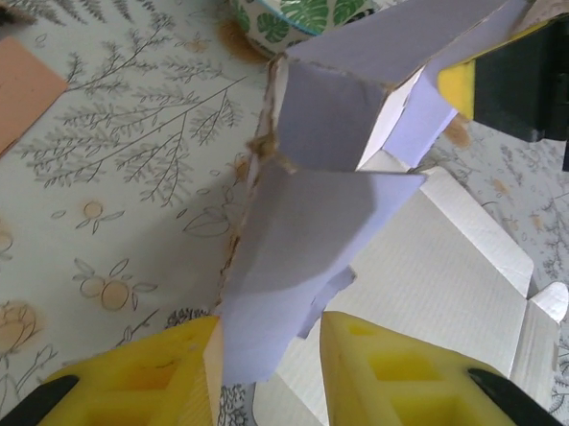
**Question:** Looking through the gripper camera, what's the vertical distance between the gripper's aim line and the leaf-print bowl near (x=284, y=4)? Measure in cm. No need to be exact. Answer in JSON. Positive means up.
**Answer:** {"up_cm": 8}

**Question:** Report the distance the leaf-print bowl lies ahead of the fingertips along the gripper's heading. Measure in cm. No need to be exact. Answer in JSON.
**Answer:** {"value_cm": 28}

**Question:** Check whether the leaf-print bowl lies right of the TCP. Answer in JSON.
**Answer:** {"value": true}

